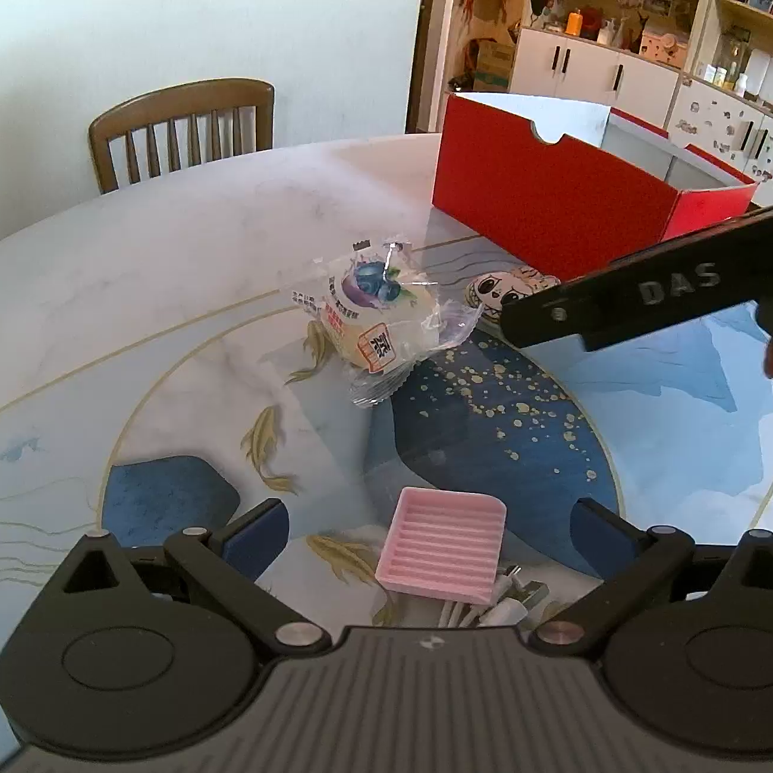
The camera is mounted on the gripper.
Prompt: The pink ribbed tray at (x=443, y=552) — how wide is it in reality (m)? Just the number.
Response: 0.044

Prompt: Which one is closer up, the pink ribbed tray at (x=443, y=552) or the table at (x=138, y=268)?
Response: pink ribbed tray

